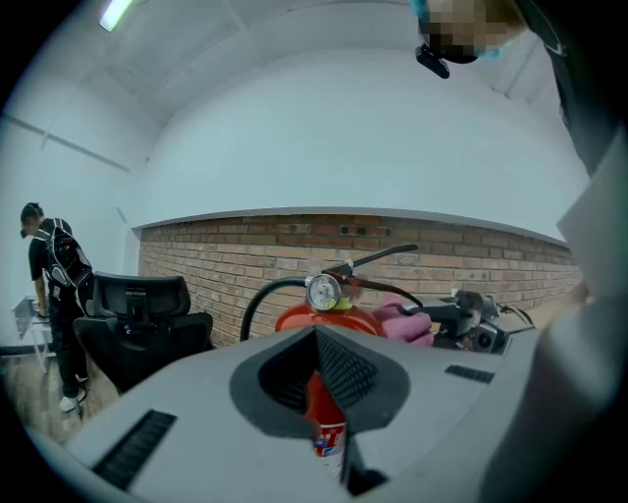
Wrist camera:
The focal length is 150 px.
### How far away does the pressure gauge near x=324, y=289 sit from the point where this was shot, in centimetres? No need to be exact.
15 cm.

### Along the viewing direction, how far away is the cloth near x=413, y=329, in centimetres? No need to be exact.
15 cm.

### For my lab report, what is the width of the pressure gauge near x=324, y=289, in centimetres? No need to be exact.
3 cm.

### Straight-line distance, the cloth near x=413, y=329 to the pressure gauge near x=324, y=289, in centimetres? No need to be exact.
12 cm.

